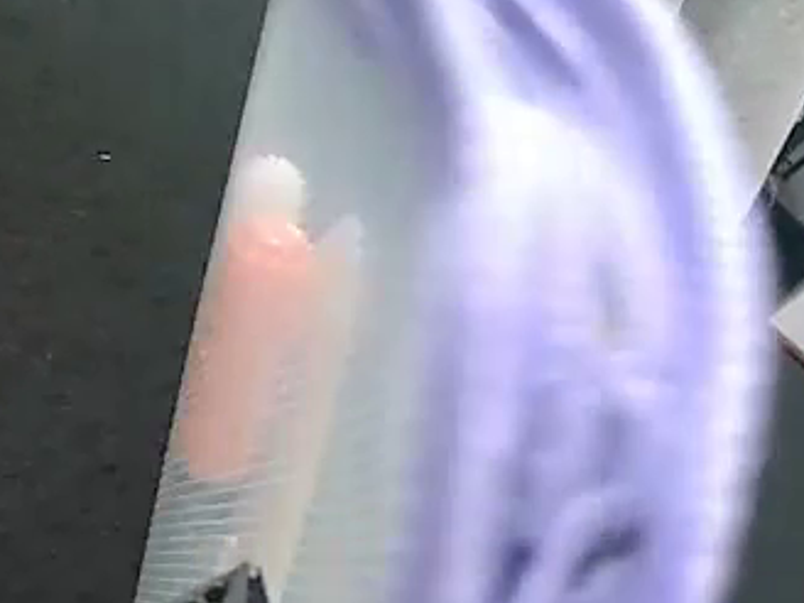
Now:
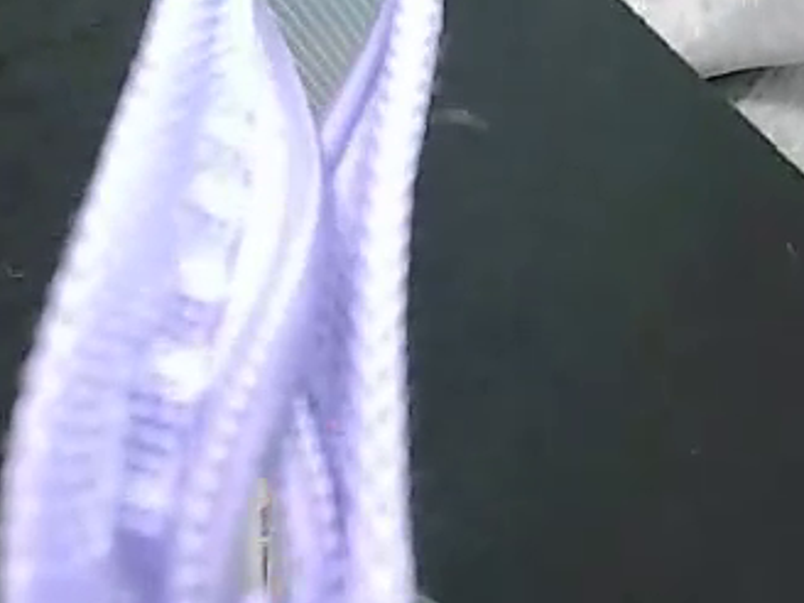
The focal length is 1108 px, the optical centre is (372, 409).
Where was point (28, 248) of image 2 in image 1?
out of view
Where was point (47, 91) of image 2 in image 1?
out of view
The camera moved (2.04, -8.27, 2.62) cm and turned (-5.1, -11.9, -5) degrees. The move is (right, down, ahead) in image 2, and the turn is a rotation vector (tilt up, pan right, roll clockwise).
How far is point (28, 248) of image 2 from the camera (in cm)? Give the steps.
Match in image 1: out of view, so can't triangulate
Depth ≈ 30.8 cm
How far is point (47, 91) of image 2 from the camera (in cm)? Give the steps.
Match in image 1: out of view, so can't triangulate
Depth ≈ 33.4 cm
